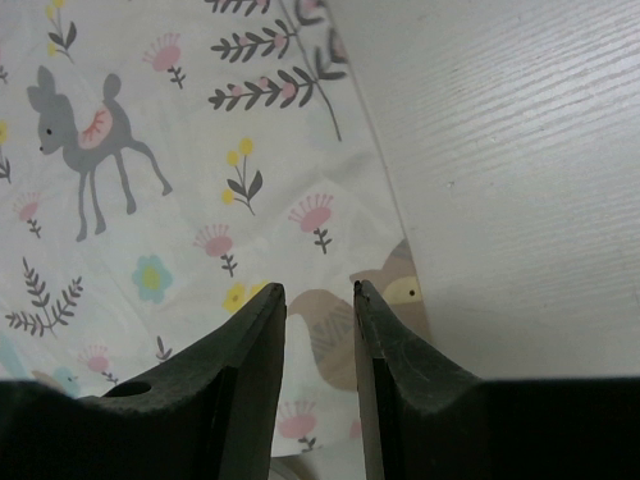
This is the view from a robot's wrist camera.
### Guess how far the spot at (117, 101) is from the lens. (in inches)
11

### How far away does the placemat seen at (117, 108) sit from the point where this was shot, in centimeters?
28

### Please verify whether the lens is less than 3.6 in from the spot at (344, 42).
No

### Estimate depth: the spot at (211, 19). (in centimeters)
25

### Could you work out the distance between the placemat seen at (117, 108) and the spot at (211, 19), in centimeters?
7

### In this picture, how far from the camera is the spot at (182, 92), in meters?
0.26

